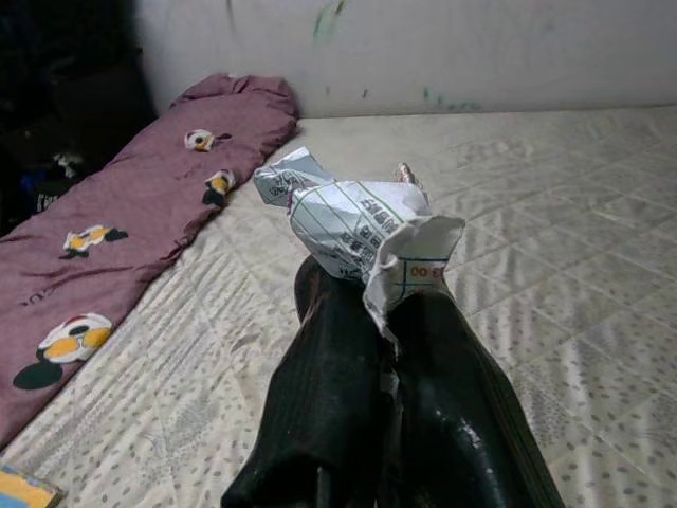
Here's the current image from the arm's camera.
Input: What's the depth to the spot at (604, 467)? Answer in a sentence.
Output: From the viewpoint of this photo, the spot at (604, 467) is 0.392 metres away.
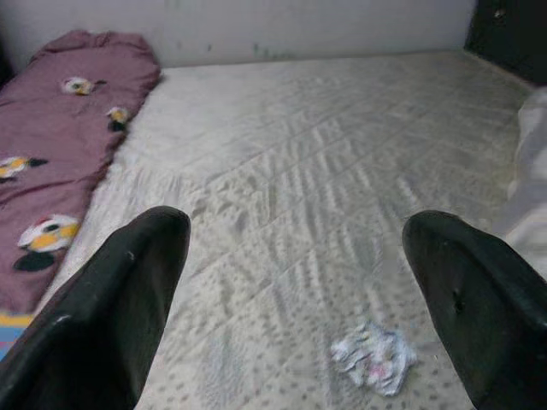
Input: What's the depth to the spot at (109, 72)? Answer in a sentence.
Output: From the viewpoint of this photo, the spot at (109, 72) is 1.158 metres away.
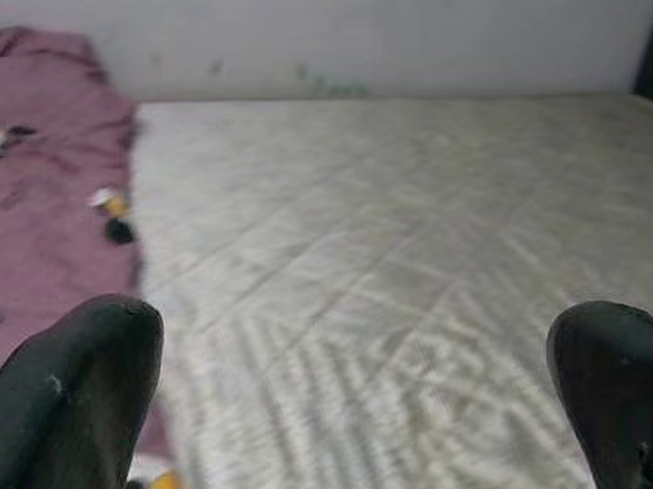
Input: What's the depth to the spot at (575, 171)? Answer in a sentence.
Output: From the viewpoint of this photo, the spot at (575, 171) is 1.117 metres away.
